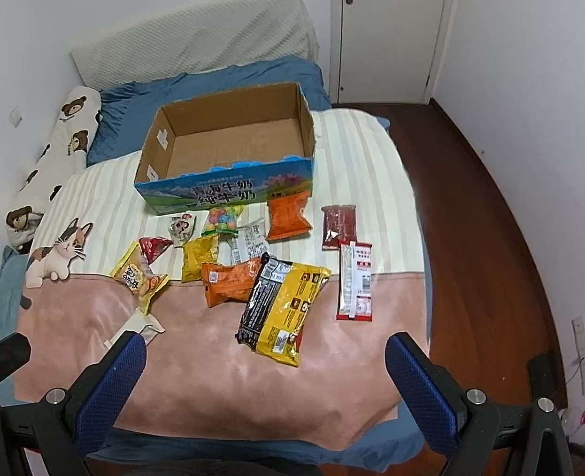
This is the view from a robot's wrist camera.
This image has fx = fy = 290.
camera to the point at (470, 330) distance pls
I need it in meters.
approximately 1.169m
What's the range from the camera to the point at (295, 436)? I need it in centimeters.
approximately 40.4cm
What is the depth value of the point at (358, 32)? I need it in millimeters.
approximately 1585mm
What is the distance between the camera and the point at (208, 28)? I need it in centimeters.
approximately 137.2cm
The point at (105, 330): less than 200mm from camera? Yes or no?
no
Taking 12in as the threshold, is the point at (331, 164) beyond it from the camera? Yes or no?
yes
